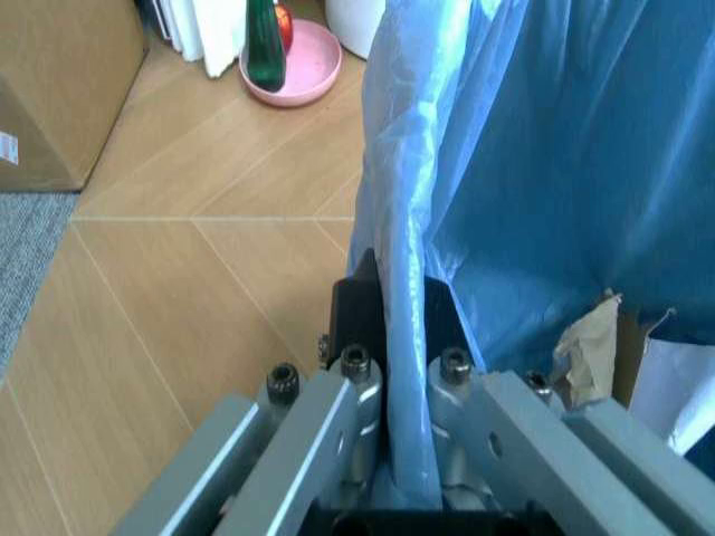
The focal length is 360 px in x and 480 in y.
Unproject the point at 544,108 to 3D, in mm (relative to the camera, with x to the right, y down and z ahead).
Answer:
(111, -70, 206)

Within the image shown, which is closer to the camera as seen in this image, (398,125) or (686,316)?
(398,125)

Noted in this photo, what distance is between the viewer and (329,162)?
25.56 inches

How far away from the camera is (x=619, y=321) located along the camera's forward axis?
223 mm

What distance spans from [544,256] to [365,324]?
0.190 m

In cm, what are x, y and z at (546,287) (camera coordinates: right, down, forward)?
(13.6, 0.9, 25.1)

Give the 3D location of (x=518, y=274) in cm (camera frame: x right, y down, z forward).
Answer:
(11.9, 0.2, 25.7)

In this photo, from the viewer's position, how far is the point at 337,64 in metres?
0.723

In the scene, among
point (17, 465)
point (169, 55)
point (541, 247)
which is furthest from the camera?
point (169, 55)

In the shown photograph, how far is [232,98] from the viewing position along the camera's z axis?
713 millimetres

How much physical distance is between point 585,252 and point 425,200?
7.19 inches

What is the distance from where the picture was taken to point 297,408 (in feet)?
0.259

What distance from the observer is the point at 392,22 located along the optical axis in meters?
0.123

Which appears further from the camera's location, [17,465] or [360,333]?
[17,465]

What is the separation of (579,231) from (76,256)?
65.2 centimetres

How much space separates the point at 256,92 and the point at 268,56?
5.5 centimetres

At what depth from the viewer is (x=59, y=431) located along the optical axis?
43.8 cm

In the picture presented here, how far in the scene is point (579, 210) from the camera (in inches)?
8.80

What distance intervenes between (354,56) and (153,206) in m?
0.475

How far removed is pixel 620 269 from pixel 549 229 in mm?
44

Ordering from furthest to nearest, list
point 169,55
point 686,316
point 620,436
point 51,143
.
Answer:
point 169,55
point 51,143
point 686,316
point 620,436

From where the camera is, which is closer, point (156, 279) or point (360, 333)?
point (360, 333)

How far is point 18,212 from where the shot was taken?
578 mm
